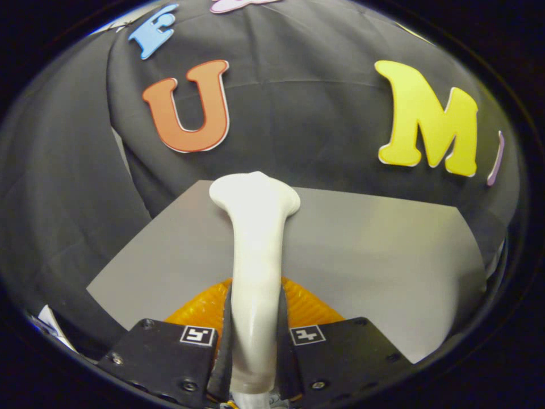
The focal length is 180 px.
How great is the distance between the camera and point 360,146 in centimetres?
37.5

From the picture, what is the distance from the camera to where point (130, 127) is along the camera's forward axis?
393mm

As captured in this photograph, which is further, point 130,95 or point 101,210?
point 101,210

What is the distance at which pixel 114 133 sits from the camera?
38.8 cm

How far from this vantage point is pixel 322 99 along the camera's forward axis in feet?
1.09

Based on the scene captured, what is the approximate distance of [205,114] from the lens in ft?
1.29

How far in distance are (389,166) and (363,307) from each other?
0.41 meters

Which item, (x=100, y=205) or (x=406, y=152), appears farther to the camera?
(x=100, y=205)

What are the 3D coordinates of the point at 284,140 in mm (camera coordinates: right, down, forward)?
(32, -177, 415)

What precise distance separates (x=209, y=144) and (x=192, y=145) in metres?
0.06

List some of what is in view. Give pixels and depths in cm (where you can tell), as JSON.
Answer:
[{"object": "black booth wall", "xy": [297, 102], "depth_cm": 34.9}, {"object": "white garment steamer", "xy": [256, 244]}, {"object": "grey tabletop", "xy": [377, 255]}, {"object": "dark garment", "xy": [59, 216]}]

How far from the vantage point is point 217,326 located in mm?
70

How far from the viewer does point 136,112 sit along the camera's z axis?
0.37 metres

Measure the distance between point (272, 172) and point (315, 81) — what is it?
11.56 inches

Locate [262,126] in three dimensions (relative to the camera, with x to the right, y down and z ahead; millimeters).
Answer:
(-20, -213, 403)

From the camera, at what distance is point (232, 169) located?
494mm

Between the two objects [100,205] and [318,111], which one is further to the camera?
[100,205]

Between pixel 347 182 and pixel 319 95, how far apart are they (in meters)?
0.26
